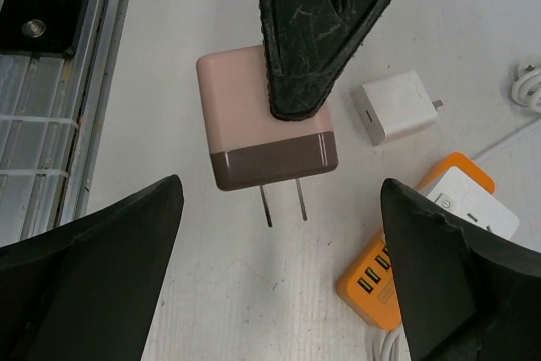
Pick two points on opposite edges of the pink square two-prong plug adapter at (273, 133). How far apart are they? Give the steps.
Actual size ≈ 4.1 cm
Edges: (207, 146), (332, 123)
Size in pixels = √((332 − 207)² + (146 − 123)²) = 127 px
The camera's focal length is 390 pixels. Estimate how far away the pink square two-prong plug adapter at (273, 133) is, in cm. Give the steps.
Distance from the camera = focal length × actual size / size in pixels = 390 × 4.1 / 127 = 12.6 cm
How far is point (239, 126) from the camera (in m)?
0.12
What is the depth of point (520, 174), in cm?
37.9
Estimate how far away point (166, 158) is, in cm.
34.1
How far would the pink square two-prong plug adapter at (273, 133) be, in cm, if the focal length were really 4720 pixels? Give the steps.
Distance from the camera = focal length × actual size / size in pixels = 4720 × 4.1 / 127 = 152.4 cm
